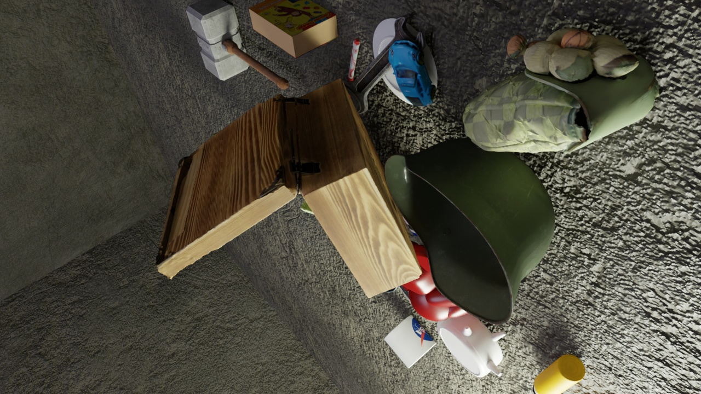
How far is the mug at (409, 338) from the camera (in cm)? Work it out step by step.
Edges: (396, 326), (422, 357)
Actual span parallel to the image plane ≈ 10.0 cm
Span in pixels = sqrt((422 - 396)^2 + (357 - 326)^2) = 40 px
Focal length ≈ 500 px
Depth = focal length * actual span / span in pixels = 500 * 10.0 / 40 = 125.0 cm
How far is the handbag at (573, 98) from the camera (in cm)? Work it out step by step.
Edges: (470, 102), (659, 94)
Actual span parallel to the image plane ≈ 18.8 cm
Span in pixels = sqrt((659 - 470)^2 + (102 - 94)^2) = 189 px
Depth = focal length * actual span / span in pixels = 500 * 18.8 / 189 = 49.7 cm
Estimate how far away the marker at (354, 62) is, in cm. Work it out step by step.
Edges: (357, 38), (349, 81)
Actual span parallel to the image plane ≈ 7.5 cm
Span in pixels = sqrt((357 - 349)^2 + (81 - 38)^2) = 44 px
Depth = focal length * actual span / span in pixels = 500 * 7.5 / 44 = 85.2 cm
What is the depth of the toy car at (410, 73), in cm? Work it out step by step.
Edges: (400, 40), (423, 106)
Actual span parallel to the image plane ≈ 9.6 cm
Span in pixels = sqrt((423 - 400)^2 + (106 - 40)^2) = 70 px
Depth = focal length * actual span / span in pixels = 500 * 9.6 / 70 = 68.6 cm
